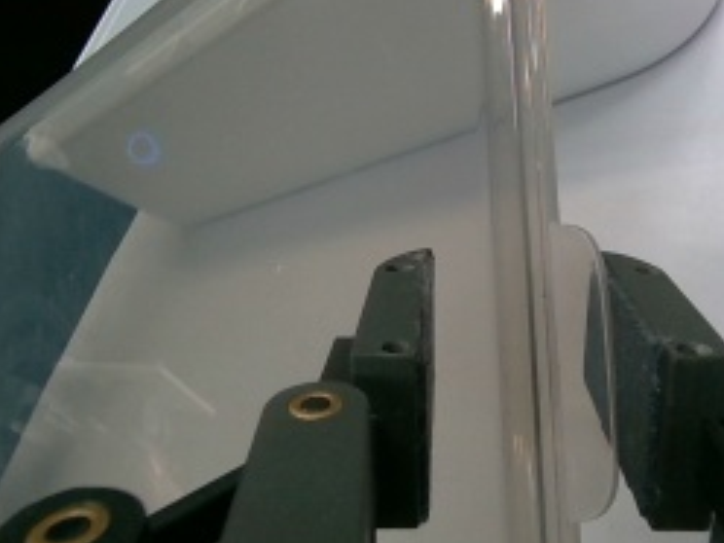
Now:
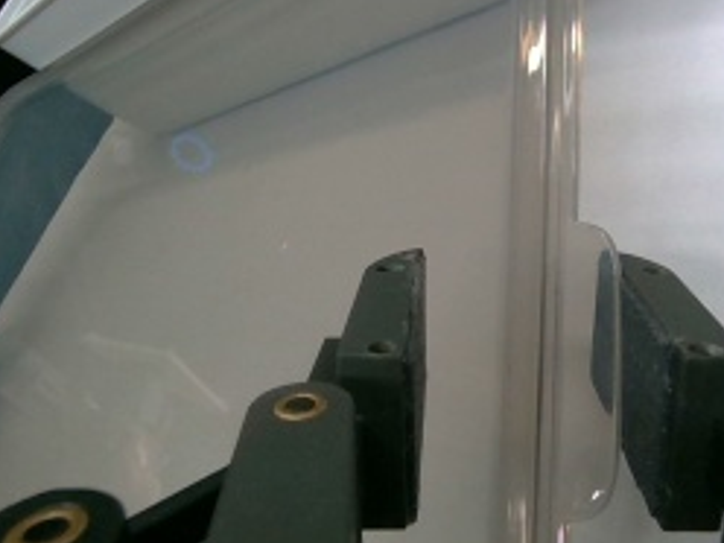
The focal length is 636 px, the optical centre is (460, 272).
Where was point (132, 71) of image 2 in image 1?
[158, 178]
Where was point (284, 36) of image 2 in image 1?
[295, 150]
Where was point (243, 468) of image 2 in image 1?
on the gripper
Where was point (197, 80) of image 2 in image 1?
[217, 183]
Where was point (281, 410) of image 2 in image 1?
on the gripper
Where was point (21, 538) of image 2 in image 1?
on the gripper
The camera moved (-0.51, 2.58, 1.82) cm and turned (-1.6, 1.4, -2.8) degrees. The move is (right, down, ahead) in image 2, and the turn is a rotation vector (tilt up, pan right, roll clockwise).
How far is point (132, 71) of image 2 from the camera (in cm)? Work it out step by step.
Match in image 1: (158, 178)
Lens distortion: small
Without the rotation = (158, 178) rotated by (1.6, -1.4, 2.8) degrees = (143, 143)
Disparity in y = 143 - 71 = 72 px
Pixels from centre = 143 - 272 = -129 px
Depth = (focal length · move down - pixels from centre · move ahead) / disparity = (636 · 2.58 - (-129) · 1.82) / 72 = (1640.88 - (-234.78)) / 72 = 1875.66 / 72 = 26.1 cm
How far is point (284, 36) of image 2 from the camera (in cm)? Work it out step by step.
Match in image 1: (295, 150)
Lens distortion: small
Without the rotation = (295, 150) rotated by (1.6, -1.4, 2.8) degrees = (284, 122)
Disparity in y = 122 - 36 = 86 px
Pixels from centre = 122 - 272 = -150 px
Depth = (focal length · move down - pixels from centre · move ahead) / disparity = (636 · 2.58 - (-150) · 1.82) / 86 = (1640.88 - (-273)) / 86 = 1913.88 / 86 = 22.3 cm
